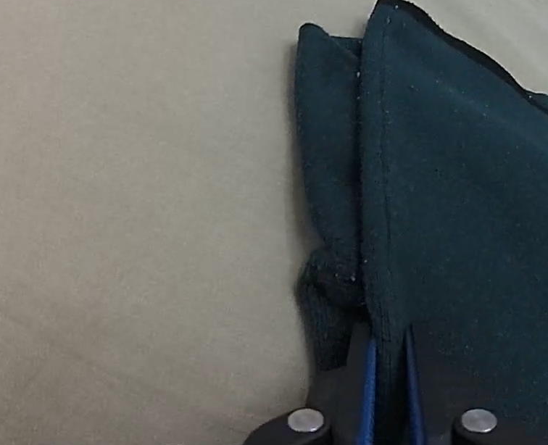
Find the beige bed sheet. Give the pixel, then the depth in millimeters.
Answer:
[61,152], 137 millimeters

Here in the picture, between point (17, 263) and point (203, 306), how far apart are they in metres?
0.058

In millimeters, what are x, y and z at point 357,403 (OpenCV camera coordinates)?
(16, 37, 84)

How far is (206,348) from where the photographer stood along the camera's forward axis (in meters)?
0.117

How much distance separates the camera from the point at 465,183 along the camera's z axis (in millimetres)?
171

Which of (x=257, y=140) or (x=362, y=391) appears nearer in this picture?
(x=362, y=391)

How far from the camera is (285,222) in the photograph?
5.83 inches

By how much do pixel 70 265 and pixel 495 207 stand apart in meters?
0.160

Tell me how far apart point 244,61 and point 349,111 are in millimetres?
53

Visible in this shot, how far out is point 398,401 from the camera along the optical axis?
0.349 ft

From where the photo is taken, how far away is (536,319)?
144 millimetres

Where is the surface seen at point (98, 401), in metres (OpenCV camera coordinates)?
(-0.047, 0.044, 0.102)

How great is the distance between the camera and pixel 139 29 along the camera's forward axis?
0.597 feet

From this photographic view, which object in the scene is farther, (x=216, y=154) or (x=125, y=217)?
(x=216, y=154)

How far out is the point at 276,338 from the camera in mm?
124

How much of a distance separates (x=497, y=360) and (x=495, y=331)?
0.43 inches

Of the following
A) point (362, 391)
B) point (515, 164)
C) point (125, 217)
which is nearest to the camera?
point (362, 391)

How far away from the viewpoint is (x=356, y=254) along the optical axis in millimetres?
138

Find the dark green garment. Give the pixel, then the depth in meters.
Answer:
(532,225), 0.167 meters
